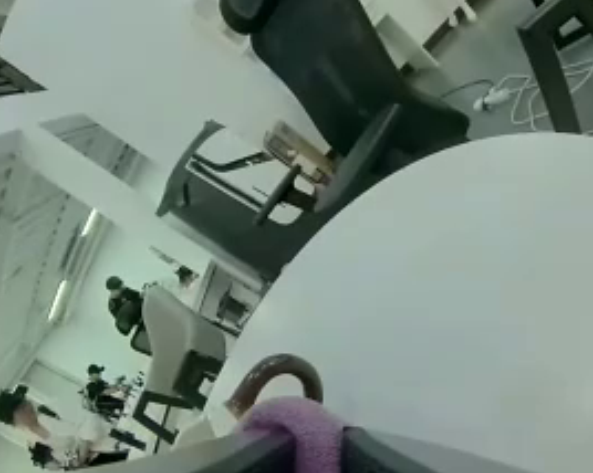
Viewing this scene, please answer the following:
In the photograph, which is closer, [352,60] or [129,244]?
[352,60]

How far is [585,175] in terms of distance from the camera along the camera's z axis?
0.420 ft

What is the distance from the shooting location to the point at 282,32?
0.851 meters

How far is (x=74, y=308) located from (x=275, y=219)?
4305 mm

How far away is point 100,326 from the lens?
15.516 ft

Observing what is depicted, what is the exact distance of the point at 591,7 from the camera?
0.279m

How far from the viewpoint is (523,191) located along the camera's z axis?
0.160 meters

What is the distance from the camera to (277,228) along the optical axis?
6.941 feet

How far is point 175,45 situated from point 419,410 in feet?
10.789

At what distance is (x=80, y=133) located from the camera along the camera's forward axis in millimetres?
3264

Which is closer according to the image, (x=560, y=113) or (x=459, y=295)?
(x=459, y=295)

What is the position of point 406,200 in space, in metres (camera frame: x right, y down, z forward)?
(0.089, -0.031, 0.264)

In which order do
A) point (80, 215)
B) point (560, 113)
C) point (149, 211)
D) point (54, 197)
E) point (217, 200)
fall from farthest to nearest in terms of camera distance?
point (80, 215), point (54, 197), point (149, 211), point (217, 200), point (560, 113)

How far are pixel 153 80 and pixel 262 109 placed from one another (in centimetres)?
101.9

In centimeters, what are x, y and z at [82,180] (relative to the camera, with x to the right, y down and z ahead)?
(-164.7, -45.5, 237.5)

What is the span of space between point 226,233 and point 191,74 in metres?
1.647

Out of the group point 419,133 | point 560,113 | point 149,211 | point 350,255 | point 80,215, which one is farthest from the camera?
point 80,215

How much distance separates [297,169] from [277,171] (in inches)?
41.59

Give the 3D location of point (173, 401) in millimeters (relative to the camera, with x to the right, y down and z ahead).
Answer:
(-469, 607, 1129)

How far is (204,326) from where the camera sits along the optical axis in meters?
0.937

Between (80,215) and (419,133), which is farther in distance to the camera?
(80,215)

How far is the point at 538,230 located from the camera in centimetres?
13.8

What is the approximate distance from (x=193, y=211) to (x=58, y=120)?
1.842 metres
